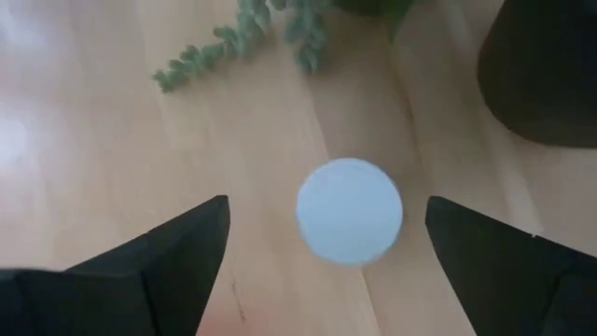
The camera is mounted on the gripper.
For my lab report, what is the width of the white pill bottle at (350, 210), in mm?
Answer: 31 millimeters
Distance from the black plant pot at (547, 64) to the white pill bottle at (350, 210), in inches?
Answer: 3.5 inches
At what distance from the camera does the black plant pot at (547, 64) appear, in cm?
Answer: 10.5 centimeters
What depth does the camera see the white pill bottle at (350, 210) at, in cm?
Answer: 8.8 centimeters
